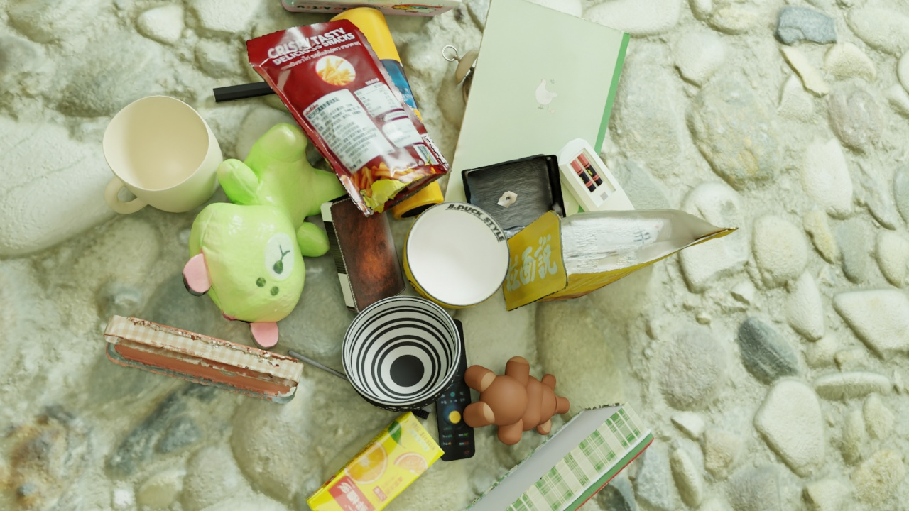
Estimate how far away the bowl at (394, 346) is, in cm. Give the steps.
Opposite edges: (342, 352), (462, 352)
Real size parallel to the image plane ~ 12.5 cm
Size in pixels = 462 - 342 = 120 px
Focal length ~ 650 px
Distance from the camera = focal length * real size / size in pixels = 650 * 12.5 / 120 = 67.7 cm
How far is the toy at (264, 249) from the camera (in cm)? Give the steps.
Opposite edges: (306, 136), (214, 304)
Real size parallel to the image plane ~ 19.4 cm
Size in pixels = sqrt((306 - 214)**2 + (304 - 136)**2) = 192 px
Distance from the camera = focal length * real size / size in pixels = 650 * 19.4 / 192 = 65.7 cm
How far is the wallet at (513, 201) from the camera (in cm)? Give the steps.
Opposite edges: (466, 202), (560, 182)
Real size parallel to the image plane ~ 11.3 cm
Size in pixels = sqrt((560 - 466)**2 + (202 - 182)**2) = 96 px
Distance from the camera = focal length * real size / size in pixels = 650 * 11.3 / 96 = 76.5 cm
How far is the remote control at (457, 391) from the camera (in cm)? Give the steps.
Opposite edges: (454, 319), (465, 458)
Real size parallel to the image plane ~ 15.4 cm
Size in pixels = sqrt((465 - 454)**2 + (458 - 319)**2) = 139 px
Distance from the camera = focal length * real size / size in pixels = 650 * 15.4 / 139 = 72.0 cm
